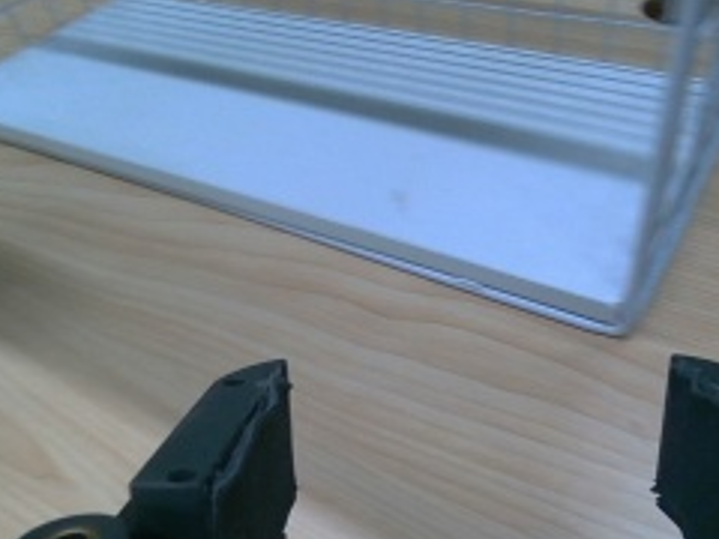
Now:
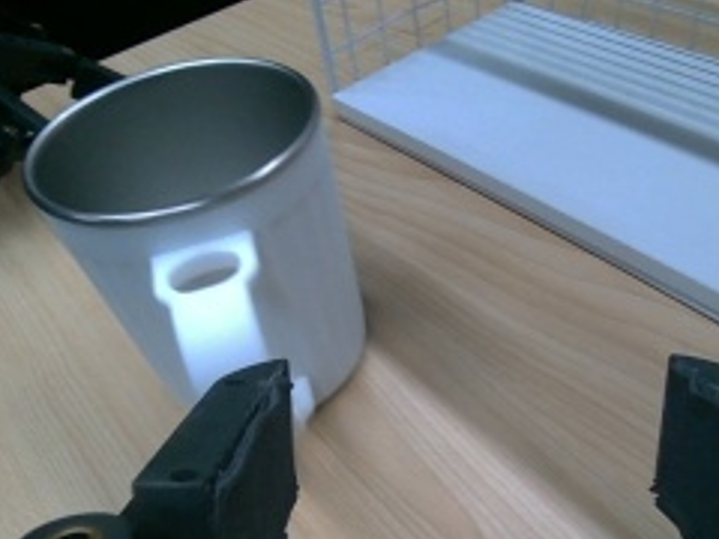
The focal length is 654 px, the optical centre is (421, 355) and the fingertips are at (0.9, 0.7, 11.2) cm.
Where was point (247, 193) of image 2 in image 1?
out of view
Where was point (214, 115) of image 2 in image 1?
out of view
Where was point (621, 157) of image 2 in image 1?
[203, 109]
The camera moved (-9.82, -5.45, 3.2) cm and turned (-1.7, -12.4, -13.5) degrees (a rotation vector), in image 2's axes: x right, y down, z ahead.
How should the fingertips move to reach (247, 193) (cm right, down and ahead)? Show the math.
Match in image 1: out of view, so can't triangulate
Depth ≈ 16.8 cm
Right of the camera = (x - centre x) · depth / focal length = (247 - 421) · 16.8 / 654 = -4.5 cm
Down from the camera = (y - centre y) · depth / focal length = (193 - 355) · 16.8 / 654 = -4.2 cm
From the fingertips = (right, down, depth) - fingertips = (-4.5, -4.2, 16.8) - (0.9, 0.7, 11.2) = (-5.4, -4.9, 5.6) cm
Between the fingers? no
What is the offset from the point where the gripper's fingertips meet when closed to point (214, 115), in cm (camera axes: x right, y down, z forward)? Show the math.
Match in image 1: out of view, so can't triangulate
Depth ≈ 21.5 cm
Right of the camera = (x - centre x) · depth / focal length = (214 - 421) · 21.5 / 654 = -6.8 cm
Down from the camera = (y - centre y) · depth / focal length = (115 - 355) · 21.5 / 654 = -7.9 cm
From the fingertips = (right, down, depth) - fingertips = (-6.8, -7.9, 21.5) - (0.9, 0.7, 11.2) = (-7.7, -8.6, 10.3) cm
Between the fingers? no
